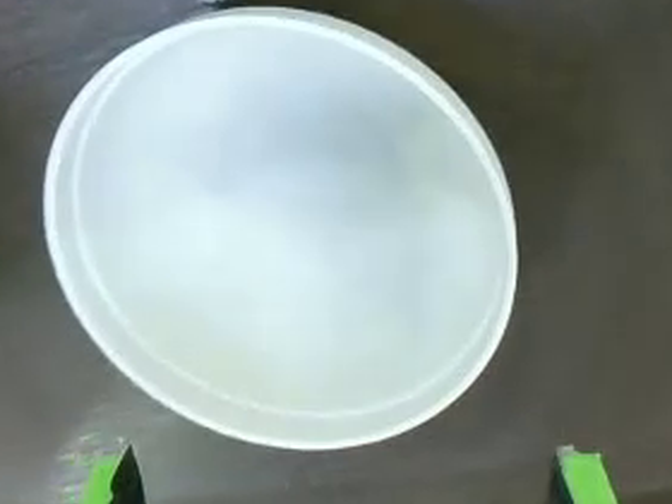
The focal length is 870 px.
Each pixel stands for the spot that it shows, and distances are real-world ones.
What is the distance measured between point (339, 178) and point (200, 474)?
141 millimetres

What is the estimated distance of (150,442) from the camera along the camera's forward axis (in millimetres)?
317

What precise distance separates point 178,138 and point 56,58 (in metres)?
0.052

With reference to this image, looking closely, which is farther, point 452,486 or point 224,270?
point 452,486

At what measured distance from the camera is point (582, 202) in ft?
0.769

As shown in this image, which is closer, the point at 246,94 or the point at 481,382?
the point at 246,94

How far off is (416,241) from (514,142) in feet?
0.127

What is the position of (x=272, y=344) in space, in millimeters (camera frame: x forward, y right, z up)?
(245, -18, -26)

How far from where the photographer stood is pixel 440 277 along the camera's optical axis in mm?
232

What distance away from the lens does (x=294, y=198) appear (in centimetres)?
24.5

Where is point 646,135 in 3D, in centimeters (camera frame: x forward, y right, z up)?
(22.1, 8.3, 3.1)

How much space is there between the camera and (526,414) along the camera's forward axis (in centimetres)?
27.4

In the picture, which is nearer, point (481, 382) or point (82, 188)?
point (82, 188)

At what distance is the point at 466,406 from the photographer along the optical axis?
0.911 feet

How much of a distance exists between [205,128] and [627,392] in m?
0.152

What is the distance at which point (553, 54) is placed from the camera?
21.6 cm

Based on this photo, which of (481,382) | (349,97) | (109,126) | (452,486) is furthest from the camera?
(452,486)

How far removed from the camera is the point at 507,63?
0.722 ft

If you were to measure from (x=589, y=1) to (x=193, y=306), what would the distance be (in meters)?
0.135

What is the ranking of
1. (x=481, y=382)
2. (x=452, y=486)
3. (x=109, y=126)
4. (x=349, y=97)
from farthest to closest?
1. (x=452, y=486)
2. (x=481, y=382)
3. (x=349, y=97)
4. (x=109, y=126)

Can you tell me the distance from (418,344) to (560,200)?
0.056m

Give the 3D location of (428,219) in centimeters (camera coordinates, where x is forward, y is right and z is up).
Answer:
(23.9, 2.5, 0.9)

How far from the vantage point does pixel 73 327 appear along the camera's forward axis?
297 mm
